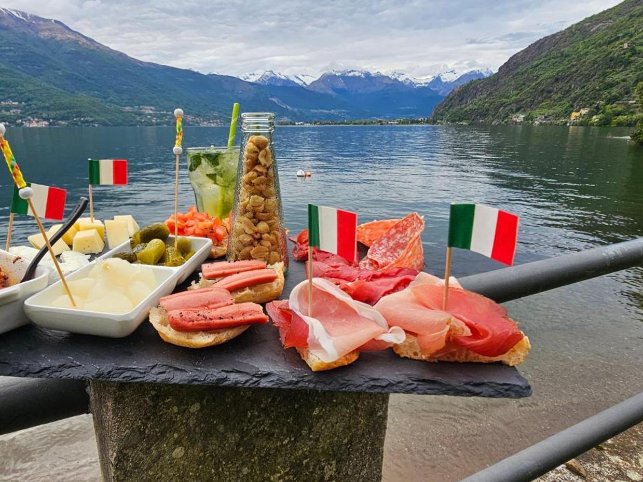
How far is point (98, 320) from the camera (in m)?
0.359
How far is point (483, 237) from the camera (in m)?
0.334
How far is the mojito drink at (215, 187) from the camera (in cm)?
70.0
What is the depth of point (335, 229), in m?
0.354
